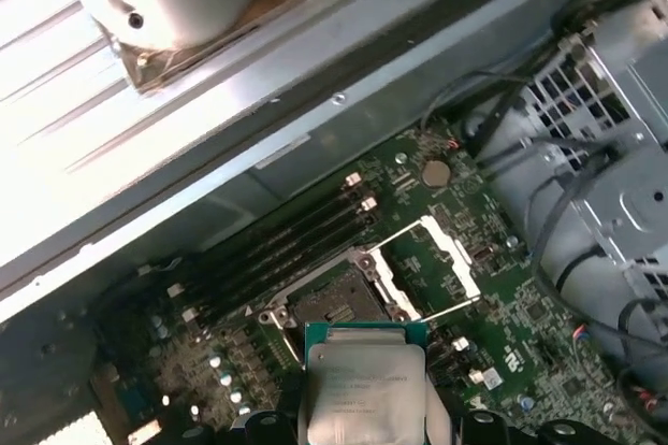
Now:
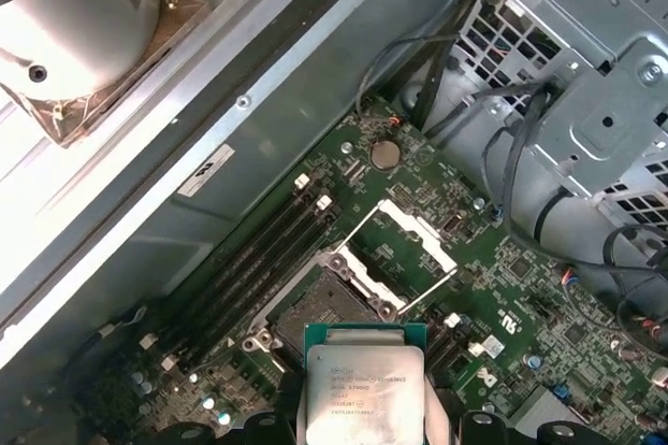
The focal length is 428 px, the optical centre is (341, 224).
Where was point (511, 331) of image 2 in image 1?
[512, 369]
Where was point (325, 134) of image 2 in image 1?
[384, 141]
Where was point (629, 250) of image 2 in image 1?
[644, 322]
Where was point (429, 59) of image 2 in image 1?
[497, 95]
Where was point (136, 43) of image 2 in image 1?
[230, 13]
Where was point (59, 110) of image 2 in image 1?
[145, 58]
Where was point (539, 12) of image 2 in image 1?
[619, 78]
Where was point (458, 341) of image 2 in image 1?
[460, 365]
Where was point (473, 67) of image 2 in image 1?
[538, 112]
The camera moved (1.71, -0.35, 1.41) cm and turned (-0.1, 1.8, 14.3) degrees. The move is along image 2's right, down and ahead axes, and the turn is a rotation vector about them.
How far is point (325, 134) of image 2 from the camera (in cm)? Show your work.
Same point in image 1: (384, 141)
Lens distortion: small
Without the rotation = (384, 141) rotated by (0.1, -1.8, -14.3) degrees = (349, 134)
Shift in x = 349 - 325 = 24 px
Pixels from centre = 349 - 341 = 8 px
Depth = (focal length * move right - pixels from centre * move ahead) / shift = (428 * 1.71 - 8 * 1.41) / 24 = (731.88 - 11.28) / 24 = 720.6 / 24 = 30.0 cm
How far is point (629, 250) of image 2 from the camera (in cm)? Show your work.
Same point in image 1: (644, 322)
Lens distortion: small
Without the rotation = (644, 322) rotated by (0.1, -1.8, -14.3) degrees = (639, 245)
Shift in x = 639 - 629 = 10 px
Pixels from centre = 639 - 341 = 298 px
Depth = (focal length * move right - pixels from centre * move ahead) / shift = (428 * 1.71 - 298 * 1.41) / 10 = (731.88 - 420.18) / 10 = 311.7 / 10 = 31.2 cm
